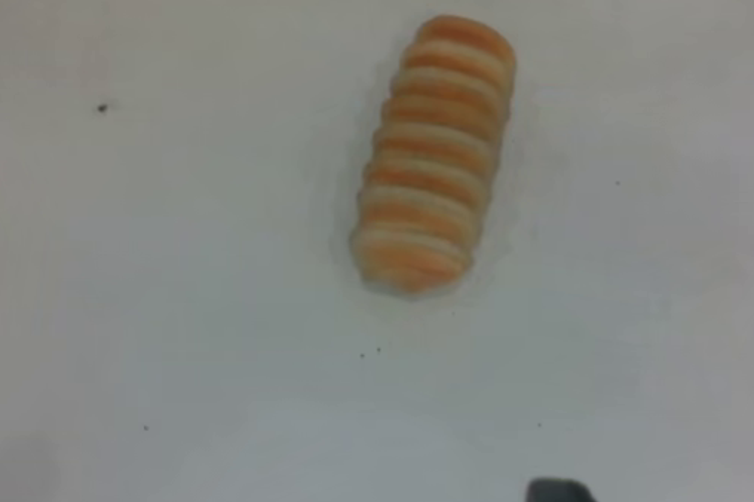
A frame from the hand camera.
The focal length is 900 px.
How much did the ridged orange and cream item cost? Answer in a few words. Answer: Can't tell from the photo.
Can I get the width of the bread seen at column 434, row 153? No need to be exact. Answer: 62 millimeters
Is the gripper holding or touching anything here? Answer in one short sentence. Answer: No, the gripper doesn't appear to be holding or touching anything.
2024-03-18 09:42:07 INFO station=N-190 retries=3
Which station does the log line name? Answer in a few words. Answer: N-190
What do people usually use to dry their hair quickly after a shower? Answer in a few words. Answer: A hair dryer
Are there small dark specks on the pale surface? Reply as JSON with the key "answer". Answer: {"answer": "yes"}
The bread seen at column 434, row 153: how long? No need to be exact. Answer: 142 millimeters
